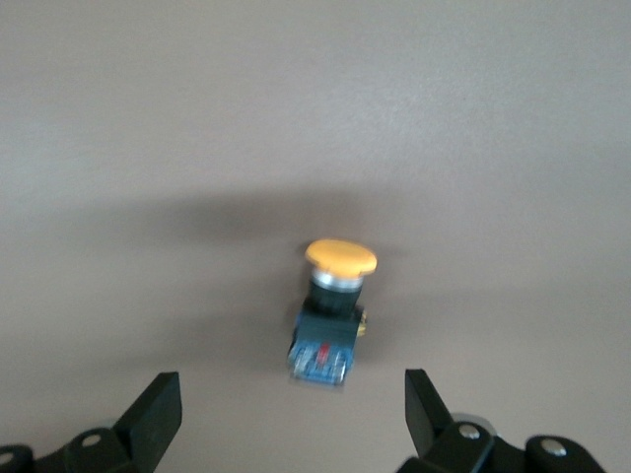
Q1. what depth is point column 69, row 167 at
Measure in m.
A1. 0.222 m

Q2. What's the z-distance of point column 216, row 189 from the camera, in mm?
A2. 224 mm

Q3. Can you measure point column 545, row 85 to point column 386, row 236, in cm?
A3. 12.0 cm

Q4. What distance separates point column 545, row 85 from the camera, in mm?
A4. 209 mm

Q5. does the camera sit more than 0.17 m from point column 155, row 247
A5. yep

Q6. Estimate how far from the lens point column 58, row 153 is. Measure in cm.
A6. 22.1 cm

